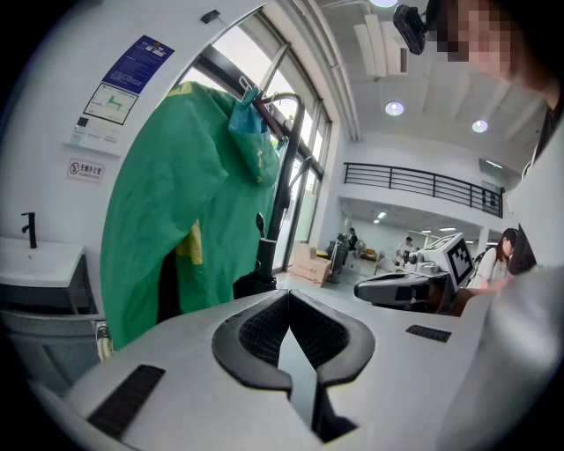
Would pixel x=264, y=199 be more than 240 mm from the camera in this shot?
yep
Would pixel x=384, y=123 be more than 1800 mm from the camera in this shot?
yep
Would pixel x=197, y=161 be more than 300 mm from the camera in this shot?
nope
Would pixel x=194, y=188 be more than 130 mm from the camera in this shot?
yep
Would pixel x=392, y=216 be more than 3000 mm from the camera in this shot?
yep
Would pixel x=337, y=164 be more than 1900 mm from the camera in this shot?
yep
